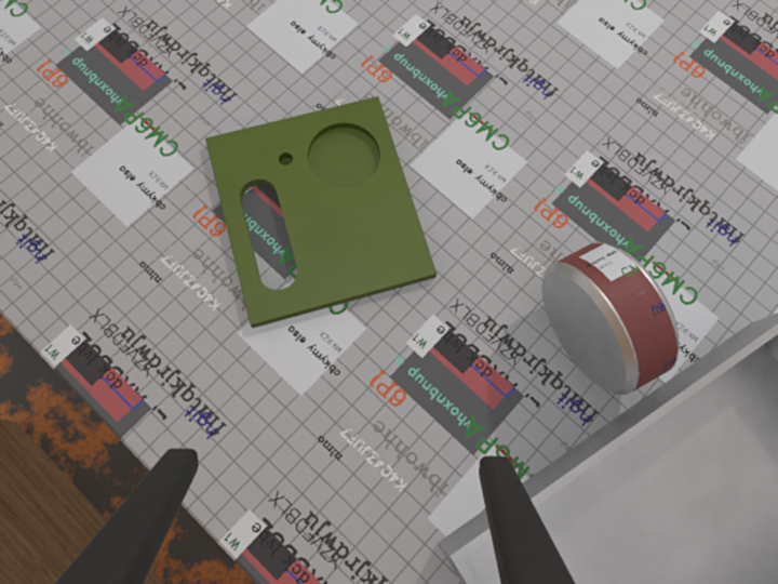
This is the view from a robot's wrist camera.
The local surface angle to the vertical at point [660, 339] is 55°.
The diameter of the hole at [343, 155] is 0.049 m.
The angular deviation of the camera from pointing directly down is 16°.
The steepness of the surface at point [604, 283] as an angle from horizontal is 21°.
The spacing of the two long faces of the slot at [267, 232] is 0.025 m.
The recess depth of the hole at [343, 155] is 0.007 m.
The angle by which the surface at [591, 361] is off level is 90°.
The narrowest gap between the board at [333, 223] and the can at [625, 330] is 0.067 m.
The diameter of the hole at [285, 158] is 0.010 m.
